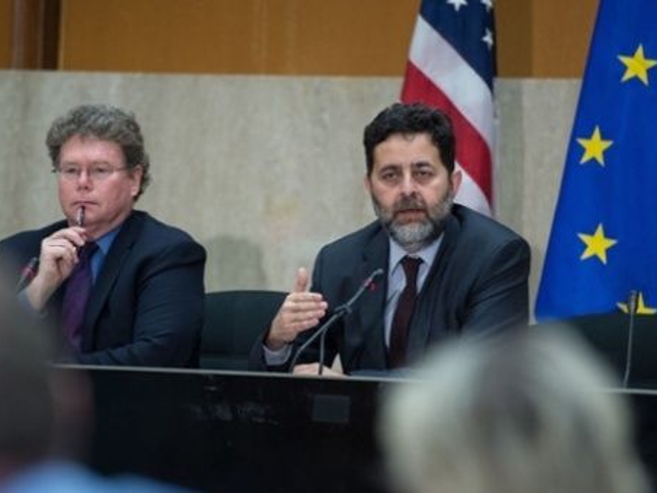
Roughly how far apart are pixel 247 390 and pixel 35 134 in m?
5.89

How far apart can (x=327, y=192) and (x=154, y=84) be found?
0.86 meters

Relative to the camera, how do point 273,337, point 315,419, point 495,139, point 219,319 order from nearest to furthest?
1. point 315,419
2. point 273,337
3. point 219,319
4. point 495,139

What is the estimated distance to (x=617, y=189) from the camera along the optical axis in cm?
862

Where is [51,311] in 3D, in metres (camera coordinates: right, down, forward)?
(-0.78, 0.18, 6.94)

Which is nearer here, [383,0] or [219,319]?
[219,319]

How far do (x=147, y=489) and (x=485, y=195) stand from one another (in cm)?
611

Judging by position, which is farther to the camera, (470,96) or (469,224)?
(470,96)

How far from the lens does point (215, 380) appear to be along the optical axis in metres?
4.35

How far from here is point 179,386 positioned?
438 centimetres

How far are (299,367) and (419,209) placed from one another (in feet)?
2.24

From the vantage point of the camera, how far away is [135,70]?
10.4 m

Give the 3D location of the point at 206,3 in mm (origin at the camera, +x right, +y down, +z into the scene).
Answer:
(-511, -1020, 10376)

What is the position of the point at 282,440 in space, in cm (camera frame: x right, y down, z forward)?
(-8, 33, 423)

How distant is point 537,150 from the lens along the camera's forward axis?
380 inches

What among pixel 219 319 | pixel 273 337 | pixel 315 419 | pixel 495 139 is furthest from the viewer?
pixel 495 139

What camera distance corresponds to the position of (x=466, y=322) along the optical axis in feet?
21.7

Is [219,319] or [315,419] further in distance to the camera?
[219,319]

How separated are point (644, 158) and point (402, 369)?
8.08 feet

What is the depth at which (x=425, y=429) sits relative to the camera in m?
1.78

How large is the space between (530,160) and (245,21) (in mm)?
1448

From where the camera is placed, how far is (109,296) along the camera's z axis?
272 inches

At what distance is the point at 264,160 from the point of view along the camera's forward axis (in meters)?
9.90
